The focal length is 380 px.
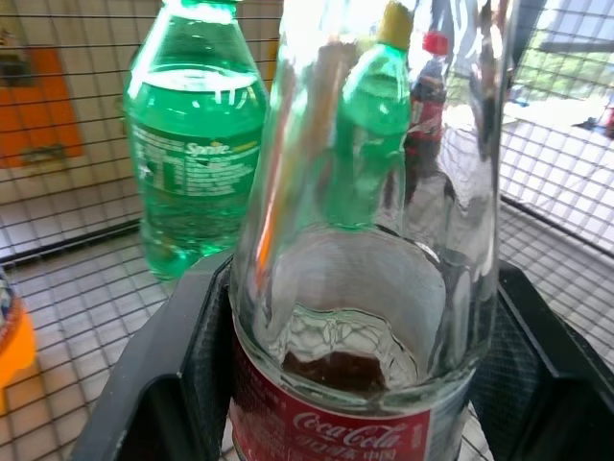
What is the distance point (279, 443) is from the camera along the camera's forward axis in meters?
0.06

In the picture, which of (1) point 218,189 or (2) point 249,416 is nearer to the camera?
(2) point 249,416

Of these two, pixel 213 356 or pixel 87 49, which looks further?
pixel 87 49

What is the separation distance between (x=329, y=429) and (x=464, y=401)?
0.02 metres

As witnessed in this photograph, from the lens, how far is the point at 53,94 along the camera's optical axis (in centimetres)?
23.0

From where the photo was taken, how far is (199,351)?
6.3 cm

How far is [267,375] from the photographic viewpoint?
2.44 inches

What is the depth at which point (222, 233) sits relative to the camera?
0.586 feet

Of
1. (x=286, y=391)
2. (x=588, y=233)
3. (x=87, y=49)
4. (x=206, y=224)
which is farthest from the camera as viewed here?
(x=588, y=233)

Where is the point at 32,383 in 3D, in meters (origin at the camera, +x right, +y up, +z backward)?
(-0.119, -0.065, -0.162)

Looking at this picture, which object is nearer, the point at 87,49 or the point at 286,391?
the point at 286,391

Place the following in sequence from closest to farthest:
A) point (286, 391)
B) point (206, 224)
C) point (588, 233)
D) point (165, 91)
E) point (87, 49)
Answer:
point (286, 391) → point (165, 91) → point (206, 224) → point (87, 49) → point (588, 233)

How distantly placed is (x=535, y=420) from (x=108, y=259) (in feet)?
0.73

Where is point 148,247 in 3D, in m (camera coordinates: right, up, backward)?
(-0.082, -0.007, -0.194)

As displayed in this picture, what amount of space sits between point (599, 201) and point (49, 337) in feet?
1.42

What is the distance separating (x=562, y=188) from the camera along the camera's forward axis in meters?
0.36

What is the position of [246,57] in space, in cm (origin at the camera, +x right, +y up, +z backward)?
(-2.5, 7.1, -15.2)

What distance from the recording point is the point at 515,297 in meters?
0.07

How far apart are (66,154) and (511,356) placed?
0.914 ft

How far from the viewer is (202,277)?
75 millimetres

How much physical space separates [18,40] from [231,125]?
0.513 ft

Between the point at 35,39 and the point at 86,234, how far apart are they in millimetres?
113

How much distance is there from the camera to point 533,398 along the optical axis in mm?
61
